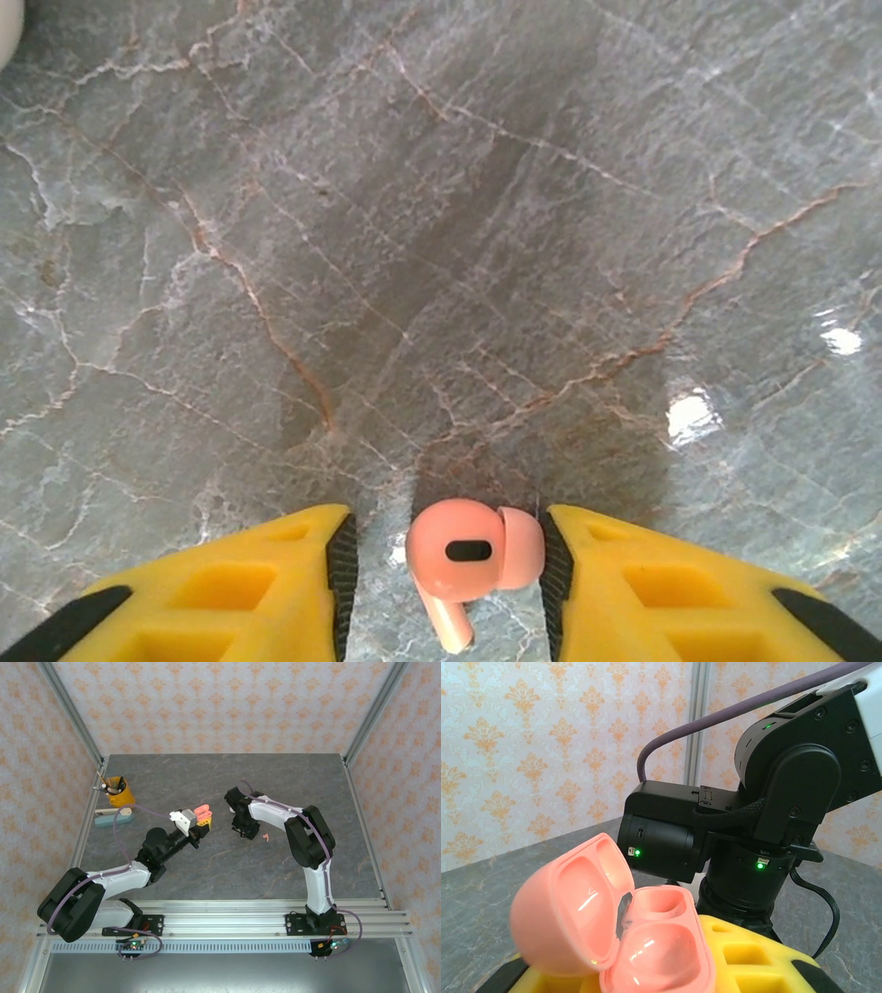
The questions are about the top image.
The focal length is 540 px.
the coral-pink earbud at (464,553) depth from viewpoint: 3 inches
